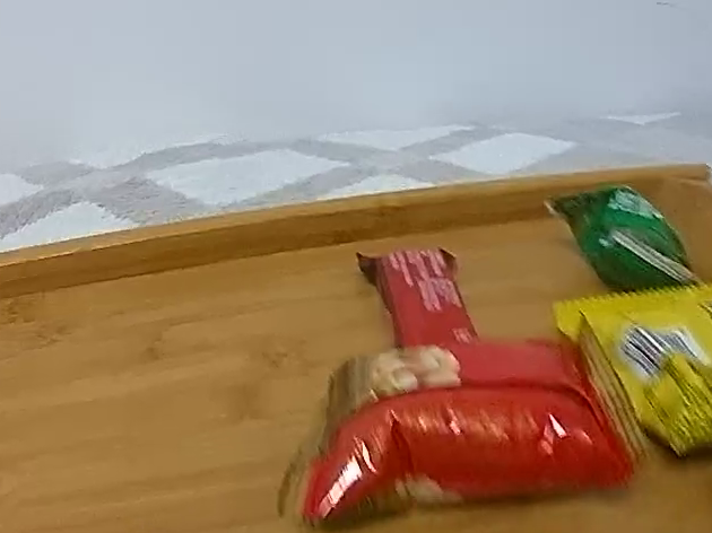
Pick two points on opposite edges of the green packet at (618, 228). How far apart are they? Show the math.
Physical size ≈ 4.4 cm
Edge pixels: (593, 191), (659, 287)
Size in pixels = √((659 - 593)² + (287 - 191)²) = 116 px
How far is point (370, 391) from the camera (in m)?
0.215
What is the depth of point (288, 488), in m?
0.234
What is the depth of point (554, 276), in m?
0.328
